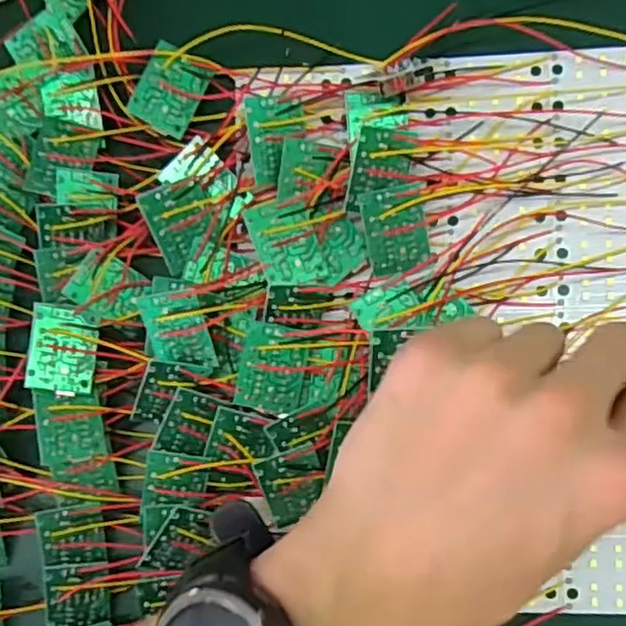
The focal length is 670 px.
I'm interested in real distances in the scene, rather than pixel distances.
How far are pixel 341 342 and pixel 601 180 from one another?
13.0 cm

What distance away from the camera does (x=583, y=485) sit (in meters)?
0.173

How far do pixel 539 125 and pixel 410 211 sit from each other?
0.231 feet

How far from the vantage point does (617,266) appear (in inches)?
11.07

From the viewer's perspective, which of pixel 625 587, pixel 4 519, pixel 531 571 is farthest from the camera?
pixel 4 519

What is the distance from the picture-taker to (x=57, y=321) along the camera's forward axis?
0.288 metres

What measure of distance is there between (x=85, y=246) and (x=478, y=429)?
0.195m

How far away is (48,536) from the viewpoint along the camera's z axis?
282mm

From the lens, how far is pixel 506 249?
0.289 meters

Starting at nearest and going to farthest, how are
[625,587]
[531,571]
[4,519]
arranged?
[531,571] < [625,587] < [4,519]

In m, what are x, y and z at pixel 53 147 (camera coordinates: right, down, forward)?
(-0.114, -0.072, 0.311)

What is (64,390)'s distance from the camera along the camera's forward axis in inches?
11.21

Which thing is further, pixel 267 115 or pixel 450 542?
pixel 267 115

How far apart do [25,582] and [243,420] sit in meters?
0.132

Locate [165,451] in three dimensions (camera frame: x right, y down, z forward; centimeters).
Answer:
(-6.2, 5.9, 28.4)

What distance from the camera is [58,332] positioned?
0.942ft

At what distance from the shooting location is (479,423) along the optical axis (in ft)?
0.591

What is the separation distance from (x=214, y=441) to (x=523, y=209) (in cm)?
16.5

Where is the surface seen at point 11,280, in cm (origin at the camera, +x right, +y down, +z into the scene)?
(-13.6, -1.4, 31.3)

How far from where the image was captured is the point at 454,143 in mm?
298

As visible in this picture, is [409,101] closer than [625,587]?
No

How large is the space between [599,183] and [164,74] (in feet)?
0.635

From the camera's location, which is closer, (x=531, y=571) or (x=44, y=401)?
(x=531, y=571)
